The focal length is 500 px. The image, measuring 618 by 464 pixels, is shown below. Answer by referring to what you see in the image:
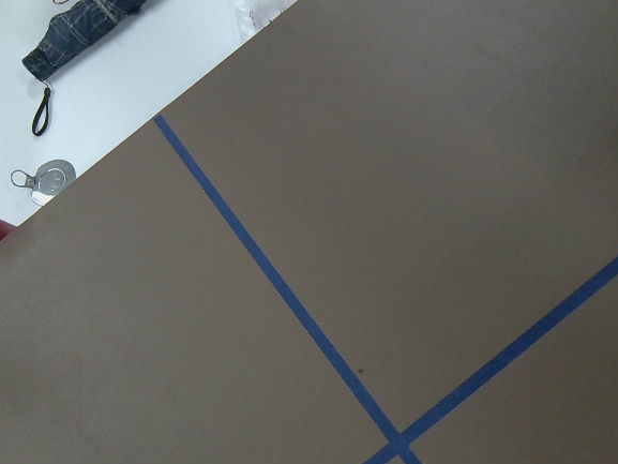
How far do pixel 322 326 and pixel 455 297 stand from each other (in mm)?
112

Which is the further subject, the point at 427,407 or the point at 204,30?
the point at 204,30

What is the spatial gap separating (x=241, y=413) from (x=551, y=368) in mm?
246

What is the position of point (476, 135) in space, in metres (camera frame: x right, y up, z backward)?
(0.148, 0.085, -0.442)

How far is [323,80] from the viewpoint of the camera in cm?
50.0

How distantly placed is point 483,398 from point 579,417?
66mm

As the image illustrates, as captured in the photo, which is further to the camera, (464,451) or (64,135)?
(64,135)

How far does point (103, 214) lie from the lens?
513 millimetres

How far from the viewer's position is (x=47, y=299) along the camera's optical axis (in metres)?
0.496

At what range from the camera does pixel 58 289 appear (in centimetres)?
49.7

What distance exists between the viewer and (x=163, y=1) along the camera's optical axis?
2.423ft

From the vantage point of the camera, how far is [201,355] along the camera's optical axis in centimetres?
43.8

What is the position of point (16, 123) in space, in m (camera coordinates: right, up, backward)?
(-0.430, 0.159, -0.731)

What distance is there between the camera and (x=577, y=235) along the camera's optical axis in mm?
394

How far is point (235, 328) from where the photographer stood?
439mm

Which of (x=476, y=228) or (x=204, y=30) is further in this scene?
(x=204, y=30)

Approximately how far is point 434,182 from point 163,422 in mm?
315
